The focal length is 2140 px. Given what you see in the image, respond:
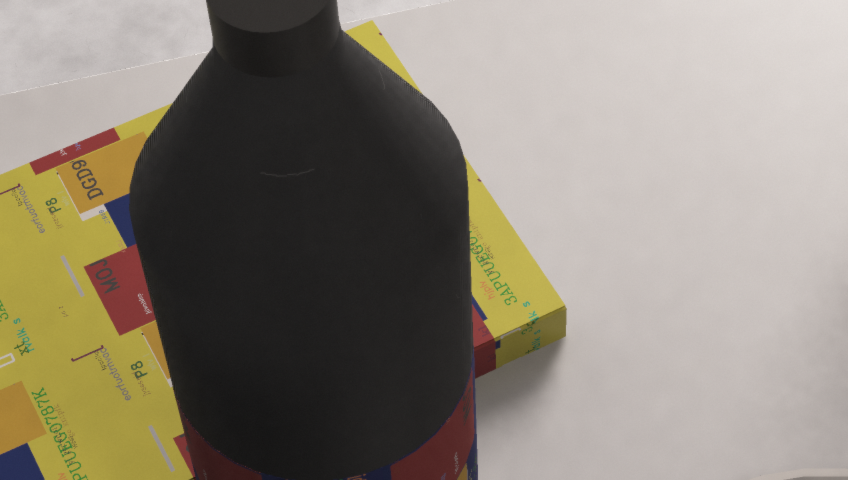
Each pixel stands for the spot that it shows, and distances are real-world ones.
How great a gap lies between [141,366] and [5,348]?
0.169ft

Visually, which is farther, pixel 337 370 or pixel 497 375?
pixel 497 375

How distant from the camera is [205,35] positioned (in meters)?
1.820

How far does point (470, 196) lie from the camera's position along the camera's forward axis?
81.3 centimetres

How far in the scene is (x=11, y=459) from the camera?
2.475 feet

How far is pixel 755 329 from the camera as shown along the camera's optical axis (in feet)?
2.617

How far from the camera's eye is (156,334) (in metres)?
0.782

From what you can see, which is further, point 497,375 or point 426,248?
point 497,375

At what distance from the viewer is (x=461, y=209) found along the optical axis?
0.546m

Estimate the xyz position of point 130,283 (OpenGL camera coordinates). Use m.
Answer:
(-0.109, -0.016, -0.796)

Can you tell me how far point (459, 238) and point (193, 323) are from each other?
71mm

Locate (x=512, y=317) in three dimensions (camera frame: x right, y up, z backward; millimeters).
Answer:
(32, -28, -781)

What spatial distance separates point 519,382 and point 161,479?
0.449 ft

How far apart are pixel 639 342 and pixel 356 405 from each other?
254mm

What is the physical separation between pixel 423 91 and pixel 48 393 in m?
0.204

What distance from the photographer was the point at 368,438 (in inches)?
22.76

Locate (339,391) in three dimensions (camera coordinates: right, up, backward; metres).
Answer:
(-0.022, -0.039, -0.555)

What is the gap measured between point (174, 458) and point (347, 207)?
260 mm

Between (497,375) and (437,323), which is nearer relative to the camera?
(437,323)

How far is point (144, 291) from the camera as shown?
2.603 feet

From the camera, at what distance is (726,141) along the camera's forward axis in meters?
0.849
